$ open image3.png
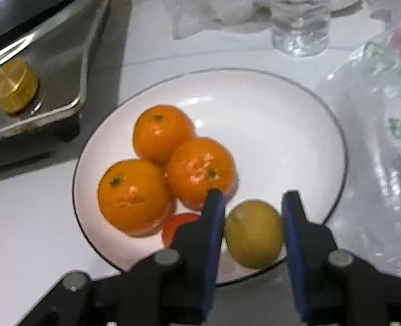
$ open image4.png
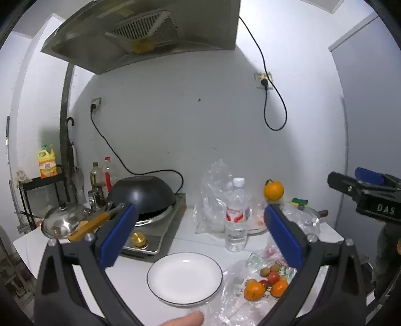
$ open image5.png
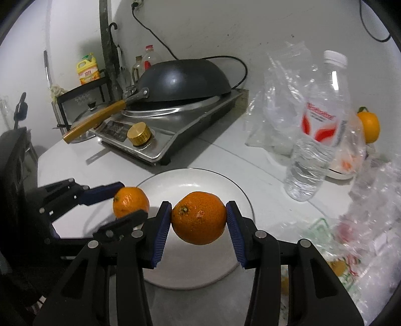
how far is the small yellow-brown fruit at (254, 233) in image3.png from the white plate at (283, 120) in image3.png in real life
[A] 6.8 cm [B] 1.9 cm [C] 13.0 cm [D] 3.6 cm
[C]
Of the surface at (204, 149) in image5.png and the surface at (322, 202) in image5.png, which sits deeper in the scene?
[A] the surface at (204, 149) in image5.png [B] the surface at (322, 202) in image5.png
[A]
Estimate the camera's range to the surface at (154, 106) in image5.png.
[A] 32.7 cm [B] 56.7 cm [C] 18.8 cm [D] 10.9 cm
[A]
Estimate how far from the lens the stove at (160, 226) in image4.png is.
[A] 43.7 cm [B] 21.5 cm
[A]
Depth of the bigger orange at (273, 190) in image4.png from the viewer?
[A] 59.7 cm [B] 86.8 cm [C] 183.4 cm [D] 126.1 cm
[A]
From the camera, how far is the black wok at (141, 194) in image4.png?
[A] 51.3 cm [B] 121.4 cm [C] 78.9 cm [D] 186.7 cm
[A]
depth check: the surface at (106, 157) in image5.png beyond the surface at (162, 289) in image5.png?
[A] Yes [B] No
[A]
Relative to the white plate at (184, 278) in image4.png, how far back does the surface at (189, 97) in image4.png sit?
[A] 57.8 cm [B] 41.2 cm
[B]
